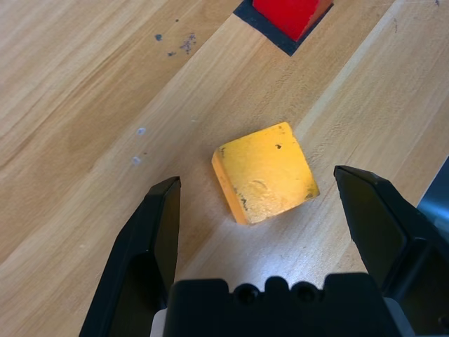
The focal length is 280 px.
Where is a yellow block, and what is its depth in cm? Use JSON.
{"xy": [264, 173], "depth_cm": 13.0}
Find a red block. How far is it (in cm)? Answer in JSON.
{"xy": [292, 15], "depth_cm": 16.8}
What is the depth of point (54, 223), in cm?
15.4
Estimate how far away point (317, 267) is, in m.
0.16
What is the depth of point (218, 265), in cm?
15.8
